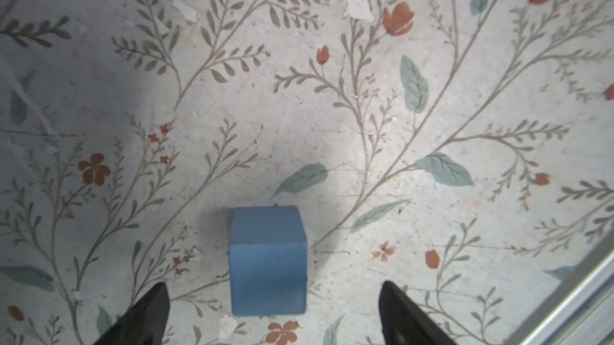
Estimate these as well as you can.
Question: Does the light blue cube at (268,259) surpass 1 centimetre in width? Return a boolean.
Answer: True

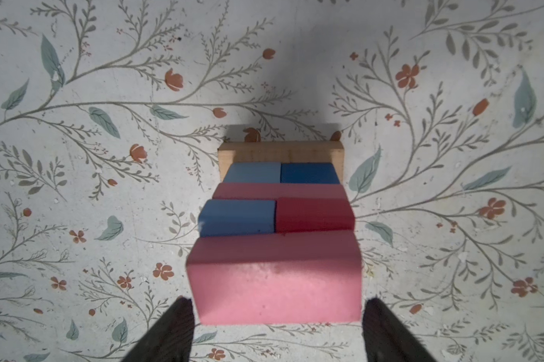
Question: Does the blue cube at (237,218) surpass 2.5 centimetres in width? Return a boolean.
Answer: False

